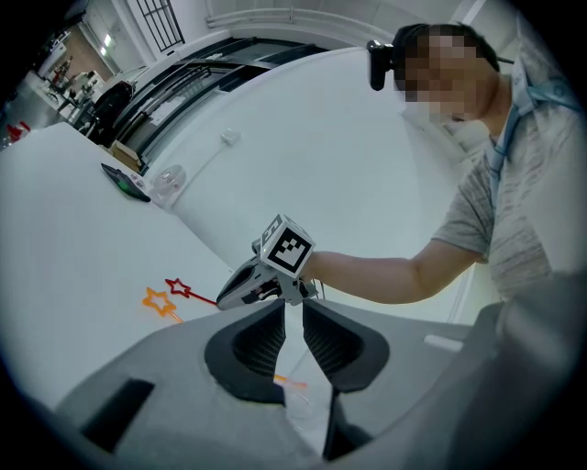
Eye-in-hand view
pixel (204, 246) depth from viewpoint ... 18.4 inches
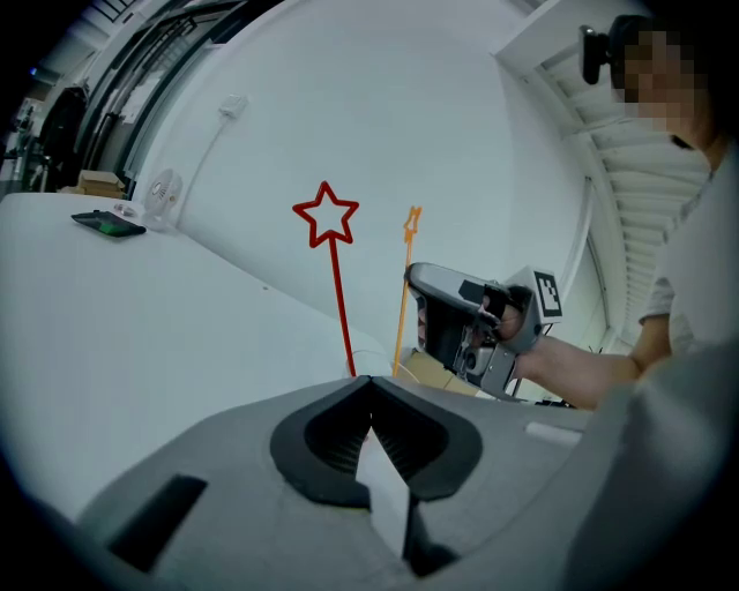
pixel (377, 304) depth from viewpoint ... 25.2 inches
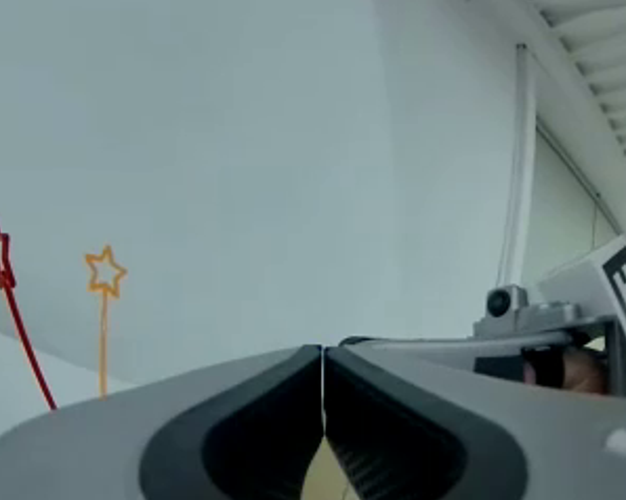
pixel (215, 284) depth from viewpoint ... 26.4 inches
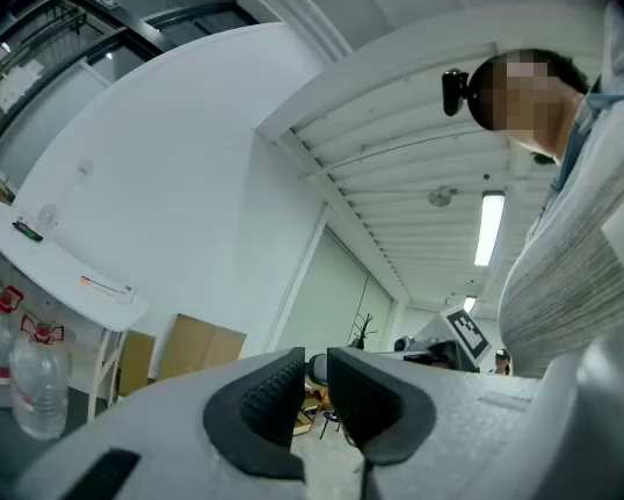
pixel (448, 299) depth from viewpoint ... 144.7 inches
